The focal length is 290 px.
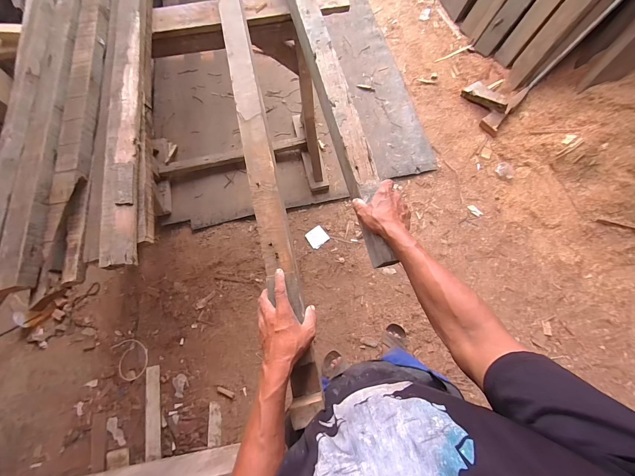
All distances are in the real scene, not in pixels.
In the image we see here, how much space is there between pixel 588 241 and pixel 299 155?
153.7 cm

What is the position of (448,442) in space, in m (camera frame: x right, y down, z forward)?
(0.122, 0.190, 0.271)

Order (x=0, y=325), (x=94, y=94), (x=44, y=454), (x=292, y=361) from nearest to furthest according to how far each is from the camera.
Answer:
(x=292, y=361) → (x=94, y=94) → (x=44, y=454) → (x=0, y=325)

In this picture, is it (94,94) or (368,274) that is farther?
(368,274)

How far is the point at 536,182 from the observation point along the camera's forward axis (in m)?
1.540

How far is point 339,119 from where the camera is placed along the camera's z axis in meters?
0.674

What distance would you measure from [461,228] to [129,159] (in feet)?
4.826

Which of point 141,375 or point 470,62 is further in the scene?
point 470,62

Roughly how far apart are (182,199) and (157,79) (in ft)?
2.898

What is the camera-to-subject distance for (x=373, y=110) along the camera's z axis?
1.730 metres

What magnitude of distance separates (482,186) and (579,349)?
0.882m

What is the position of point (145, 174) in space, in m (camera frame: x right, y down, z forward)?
(-0.432, -0.158, 0.728)

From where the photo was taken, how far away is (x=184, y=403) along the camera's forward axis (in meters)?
1.299

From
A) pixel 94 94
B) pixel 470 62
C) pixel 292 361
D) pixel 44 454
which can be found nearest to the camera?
pixel 292 361

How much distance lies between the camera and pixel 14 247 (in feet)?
2.061

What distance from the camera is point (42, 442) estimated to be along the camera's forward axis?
4.280 feet

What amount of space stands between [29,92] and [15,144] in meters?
0.152

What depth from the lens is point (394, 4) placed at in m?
1.990

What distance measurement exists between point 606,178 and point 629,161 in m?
0.110

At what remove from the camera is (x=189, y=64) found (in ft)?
6.054

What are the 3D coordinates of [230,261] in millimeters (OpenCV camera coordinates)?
(-439, 121, 1467)

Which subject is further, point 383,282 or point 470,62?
point 470,62

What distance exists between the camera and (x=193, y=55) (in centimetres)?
184.2
